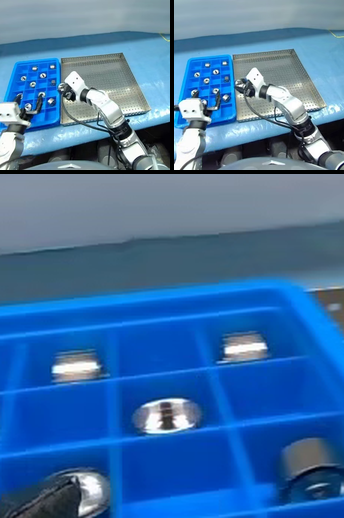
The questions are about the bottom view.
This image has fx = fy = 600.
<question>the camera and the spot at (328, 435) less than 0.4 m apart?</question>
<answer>yes</answer>
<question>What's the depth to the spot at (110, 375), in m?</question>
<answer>0.330 m</answer>
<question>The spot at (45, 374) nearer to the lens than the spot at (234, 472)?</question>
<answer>no</answer>
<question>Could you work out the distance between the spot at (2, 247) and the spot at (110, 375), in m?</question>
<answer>0.337 m</answer>
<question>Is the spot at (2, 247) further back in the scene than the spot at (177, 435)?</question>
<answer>yes</answer>
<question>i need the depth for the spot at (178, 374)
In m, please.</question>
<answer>0.306 m</answer>
